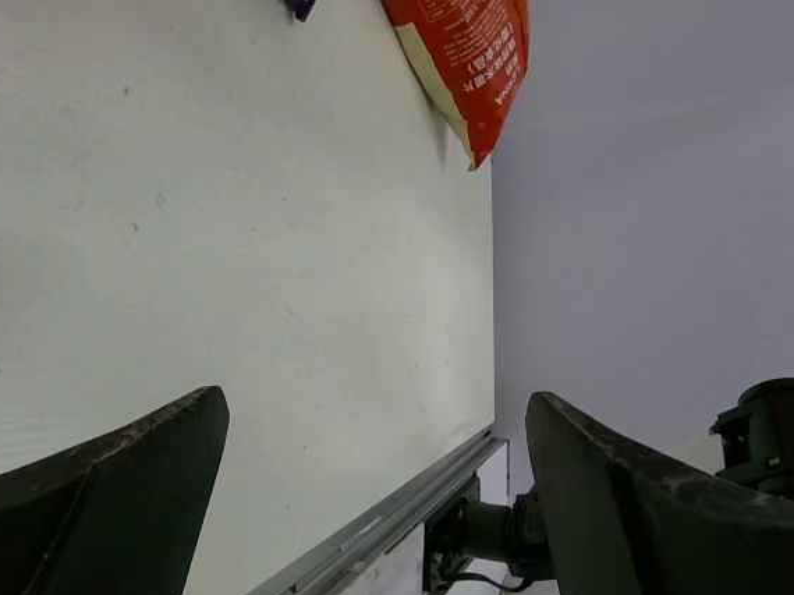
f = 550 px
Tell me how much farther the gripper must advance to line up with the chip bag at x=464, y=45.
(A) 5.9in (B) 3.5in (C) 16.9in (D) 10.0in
(C)
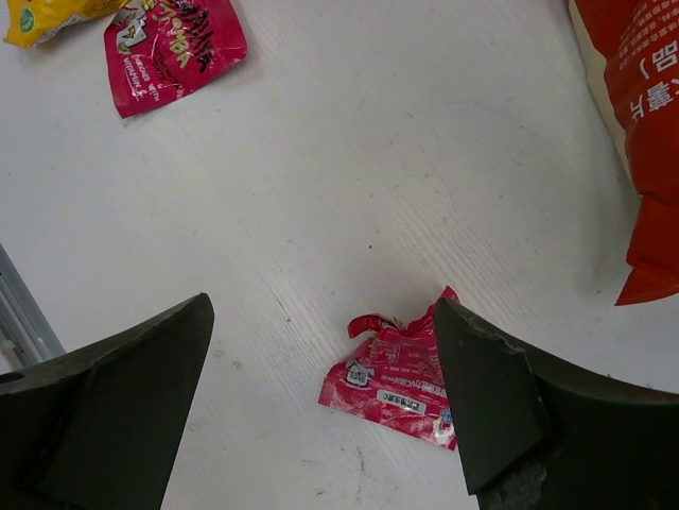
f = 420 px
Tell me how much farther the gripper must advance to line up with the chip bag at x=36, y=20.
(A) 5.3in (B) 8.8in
(B)
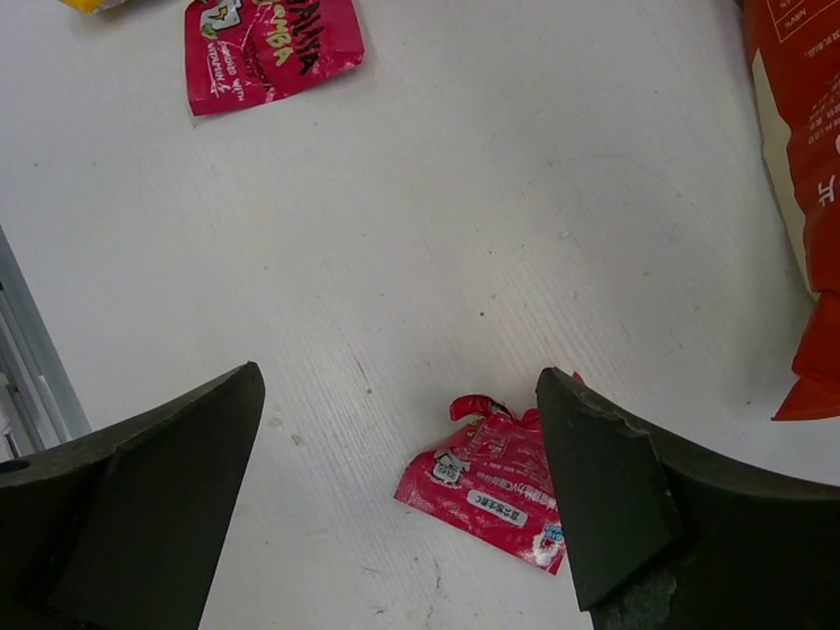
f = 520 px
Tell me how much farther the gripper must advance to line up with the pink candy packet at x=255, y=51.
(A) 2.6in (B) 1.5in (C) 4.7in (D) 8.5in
(D)
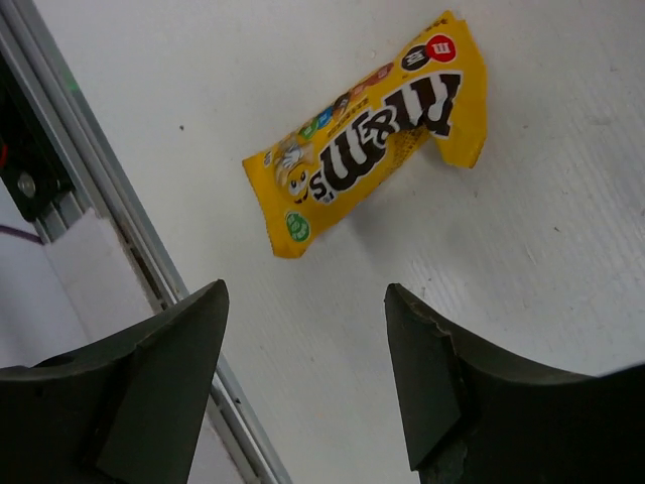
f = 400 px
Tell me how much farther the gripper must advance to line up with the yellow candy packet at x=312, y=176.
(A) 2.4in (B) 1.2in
(A)
